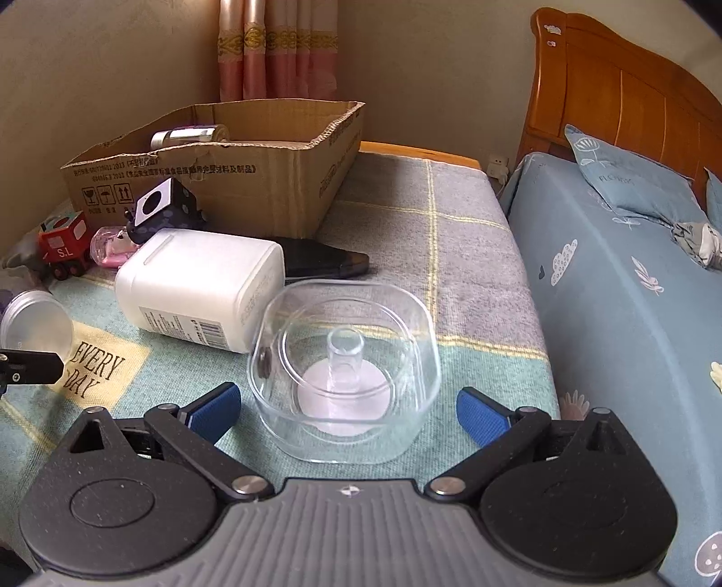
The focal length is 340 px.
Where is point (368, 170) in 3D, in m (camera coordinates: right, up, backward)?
(0.020, 0.160, -0.362)

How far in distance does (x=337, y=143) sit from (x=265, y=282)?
6.30 inches

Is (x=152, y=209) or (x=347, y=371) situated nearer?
(x=347, y=371)

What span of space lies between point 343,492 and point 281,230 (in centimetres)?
20.1

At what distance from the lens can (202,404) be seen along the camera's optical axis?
0.102 meters

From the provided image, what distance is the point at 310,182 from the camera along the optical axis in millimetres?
205

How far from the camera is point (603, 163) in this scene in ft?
2.485

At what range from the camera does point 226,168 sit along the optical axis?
19.9cm

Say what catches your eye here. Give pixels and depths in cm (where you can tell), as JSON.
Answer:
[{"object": "checked blanket", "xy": [429, 235], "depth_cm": 26.6}, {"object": "clear square container", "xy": [344, 370]}]

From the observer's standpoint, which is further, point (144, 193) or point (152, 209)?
point (144, 193)

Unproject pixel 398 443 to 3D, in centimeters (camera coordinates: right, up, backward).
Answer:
(2.1, -5.8, -13.8)

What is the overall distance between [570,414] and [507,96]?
1.142m

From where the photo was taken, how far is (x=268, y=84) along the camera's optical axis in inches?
25.46

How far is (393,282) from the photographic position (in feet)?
0.711

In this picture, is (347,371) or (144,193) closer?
(347,371)

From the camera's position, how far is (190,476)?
5.5 cm

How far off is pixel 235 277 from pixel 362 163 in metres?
0.285

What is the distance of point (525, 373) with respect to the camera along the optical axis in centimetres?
16.7
